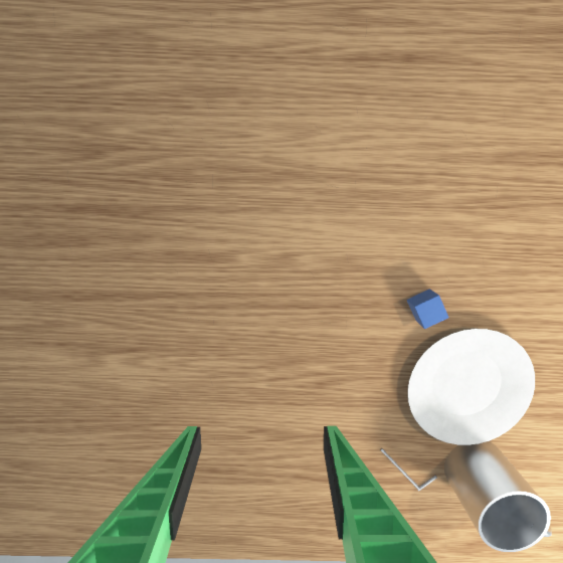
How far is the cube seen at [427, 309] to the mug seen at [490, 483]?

0.205 meters

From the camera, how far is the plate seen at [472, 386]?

0.492 meters

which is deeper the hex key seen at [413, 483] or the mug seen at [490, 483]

the hex key

